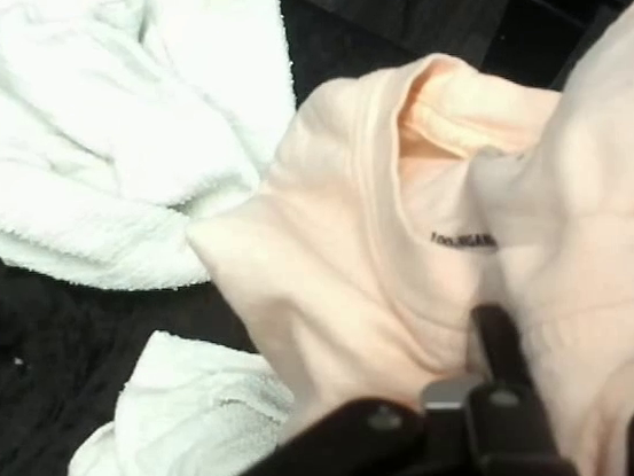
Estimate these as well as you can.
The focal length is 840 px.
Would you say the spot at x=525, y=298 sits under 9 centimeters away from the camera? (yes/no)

No

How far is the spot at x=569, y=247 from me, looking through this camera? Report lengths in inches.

5.4 inches

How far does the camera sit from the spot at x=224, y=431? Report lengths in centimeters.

45.0 centimeters

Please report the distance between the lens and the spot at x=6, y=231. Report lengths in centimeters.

49.1 centimeters

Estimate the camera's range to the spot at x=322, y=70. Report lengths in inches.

21.1 inches

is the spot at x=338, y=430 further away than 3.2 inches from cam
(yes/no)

Yes

